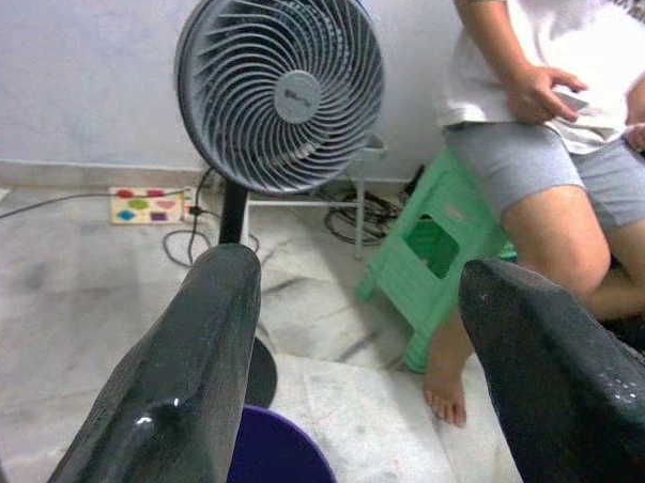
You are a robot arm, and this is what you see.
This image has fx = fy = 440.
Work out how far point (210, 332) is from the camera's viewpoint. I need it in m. I'd say 0.065 m.
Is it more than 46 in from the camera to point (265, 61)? no
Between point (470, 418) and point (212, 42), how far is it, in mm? Roughly 1038 mm in a straight line.
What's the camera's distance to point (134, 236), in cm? Point (134, 236) sits about 128.7 cm away.
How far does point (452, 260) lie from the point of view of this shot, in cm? Estimated at 115.9 cm.
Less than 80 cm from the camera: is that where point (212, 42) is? yes
